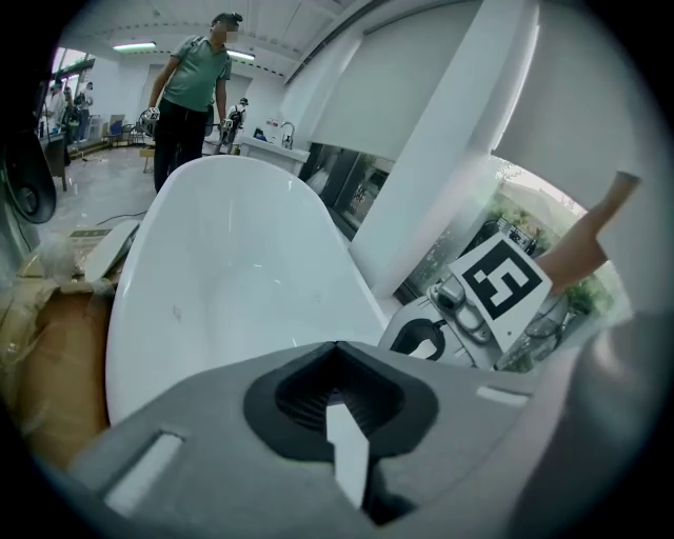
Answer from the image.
The z-distance from the camera to pixel x=466, y=303 is 116 mm.
Of pixel x=320, y=265 and pixel x=268, y=179, the more distant from the viewpoint is pixel x=268, y=179.
The tub at x=232, y=274 lies at a distance from pixel x=268, y=179 of about 569 mm.
The camera sees pixel x=216, y=253 at a depth of 709 mm.
The camera sees the tub at x=232, y=274 at a depth of 768 mm.
As the crow flies, pixel x=466, y=303 to pixel x=216, y=253 is 958 mm.
The estimated depth of pixel x=206, y=253 from the camera is 657 mm.
The estimated depth of pixel x=478, y=260 from the camera is 111 mm.
